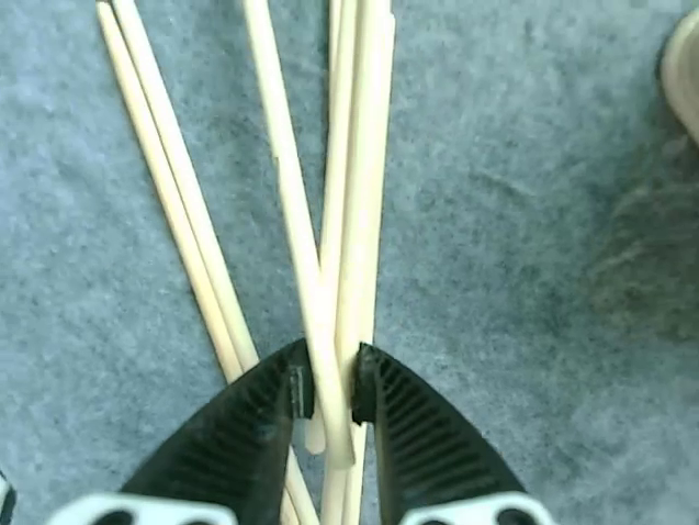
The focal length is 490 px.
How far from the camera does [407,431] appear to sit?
0.309 feet

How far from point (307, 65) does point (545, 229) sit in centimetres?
8.4

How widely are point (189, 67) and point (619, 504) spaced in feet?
0.618

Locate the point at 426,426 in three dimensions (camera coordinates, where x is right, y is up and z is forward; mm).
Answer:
(15, -32, 95)

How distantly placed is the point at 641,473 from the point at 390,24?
157 mm

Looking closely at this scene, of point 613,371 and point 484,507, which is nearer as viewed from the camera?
point 484,507

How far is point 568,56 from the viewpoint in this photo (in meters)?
0.139

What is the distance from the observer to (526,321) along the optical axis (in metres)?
0.150

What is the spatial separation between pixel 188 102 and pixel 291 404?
0.091m

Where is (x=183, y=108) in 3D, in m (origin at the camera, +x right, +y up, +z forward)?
(-0.048, 0.044, 0.144)

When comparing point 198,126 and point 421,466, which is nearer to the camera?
point 421,466

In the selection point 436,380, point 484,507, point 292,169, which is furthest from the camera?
point 436,380

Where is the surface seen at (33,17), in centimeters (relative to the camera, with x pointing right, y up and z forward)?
(-8.9, 6.9, 14.1)

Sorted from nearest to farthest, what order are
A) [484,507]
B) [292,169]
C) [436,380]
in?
[484,507], [292,169], [436,380]

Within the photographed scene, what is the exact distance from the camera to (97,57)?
0.468 ft

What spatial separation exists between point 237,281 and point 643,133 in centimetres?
12.6

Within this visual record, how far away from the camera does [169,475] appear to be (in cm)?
8.2

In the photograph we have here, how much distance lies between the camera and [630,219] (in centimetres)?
14.4

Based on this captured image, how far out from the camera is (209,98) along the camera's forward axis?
143 mm

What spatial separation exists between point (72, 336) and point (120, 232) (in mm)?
36

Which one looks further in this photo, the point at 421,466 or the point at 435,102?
the point at 435,102

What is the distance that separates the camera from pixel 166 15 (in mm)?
140

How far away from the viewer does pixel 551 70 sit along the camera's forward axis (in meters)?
0.139
